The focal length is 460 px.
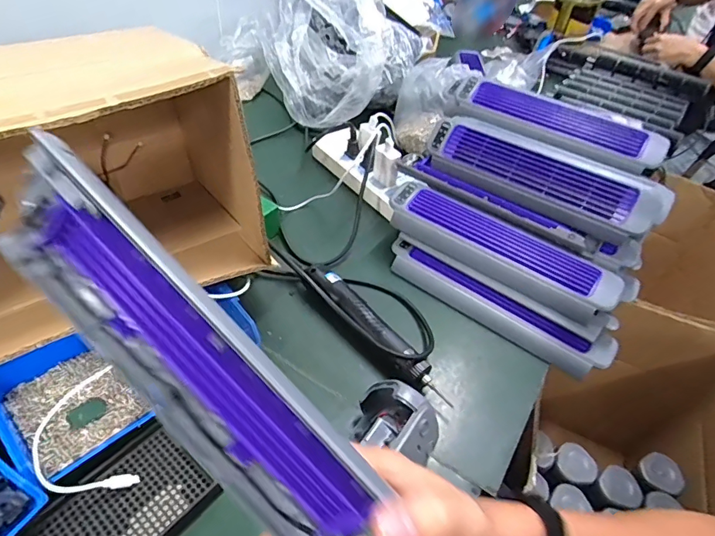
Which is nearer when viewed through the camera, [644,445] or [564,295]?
[564,295]

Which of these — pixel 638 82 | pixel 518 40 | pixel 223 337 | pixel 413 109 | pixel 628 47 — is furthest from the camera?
pixel 518 40

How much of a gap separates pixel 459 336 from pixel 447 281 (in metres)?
0.079

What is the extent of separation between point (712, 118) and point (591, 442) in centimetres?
98.9

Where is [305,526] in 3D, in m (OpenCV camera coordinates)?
(-0.030, 0.150, 0.266)

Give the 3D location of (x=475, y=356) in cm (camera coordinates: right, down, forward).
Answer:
(14.3, 10.7, 55.3)

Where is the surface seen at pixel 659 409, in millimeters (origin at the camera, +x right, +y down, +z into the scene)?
(782, 366, 1187)

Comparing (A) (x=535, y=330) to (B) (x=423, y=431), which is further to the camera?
(A) (x=535, y=330)

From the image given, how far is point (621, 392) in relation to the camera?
1.210 m

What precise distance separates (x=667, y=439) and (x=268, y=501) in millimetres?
1363

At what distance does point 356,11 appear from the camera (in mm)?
758

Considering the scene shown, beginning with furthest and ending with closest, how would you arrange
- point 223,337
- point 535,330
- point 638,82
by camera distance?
point 638,82 → point 535,330 → point 223,337

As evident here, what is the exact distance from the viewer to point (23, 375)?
1.470 ft

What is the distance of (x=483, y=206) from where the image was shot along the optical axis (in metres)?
0.615

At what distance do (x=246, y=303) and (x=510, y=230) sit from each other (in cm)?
35.3

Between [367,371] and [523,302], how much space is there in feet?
0.717

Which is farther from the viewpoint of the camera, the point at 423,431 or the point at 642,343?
the point at 642,343

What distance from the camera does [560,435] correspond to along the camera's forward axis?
4.518ft

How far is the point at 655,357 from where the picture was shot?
1.082m

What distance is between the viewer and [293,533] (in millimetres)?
263

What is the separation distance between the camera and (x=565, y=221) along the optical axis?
0.608 meters

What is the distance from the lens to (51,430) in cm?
42.7

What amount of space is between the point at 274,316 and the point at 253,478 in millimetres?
313
